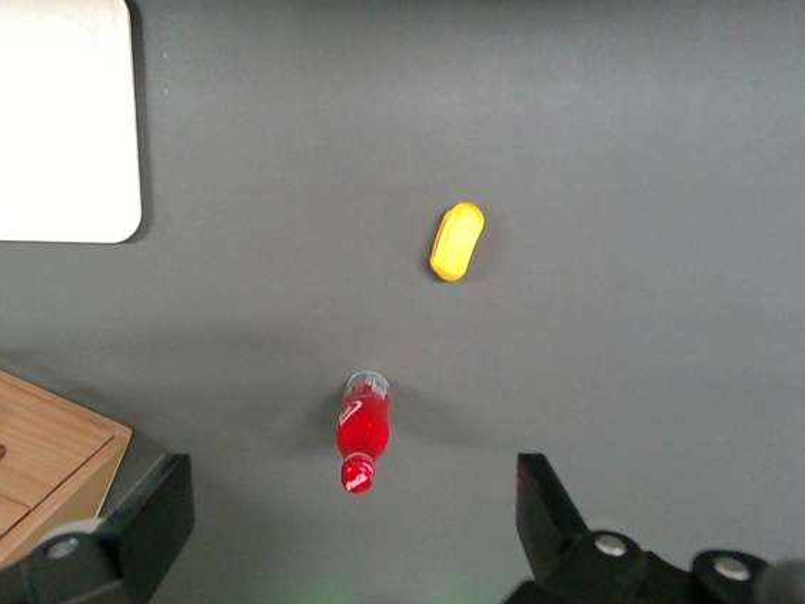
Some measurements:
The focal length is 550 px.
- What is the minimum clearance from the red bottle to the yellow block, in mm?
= 134
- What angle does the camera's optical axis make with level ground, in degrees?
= 76
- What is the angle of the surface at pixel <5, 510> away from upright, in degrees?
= 6
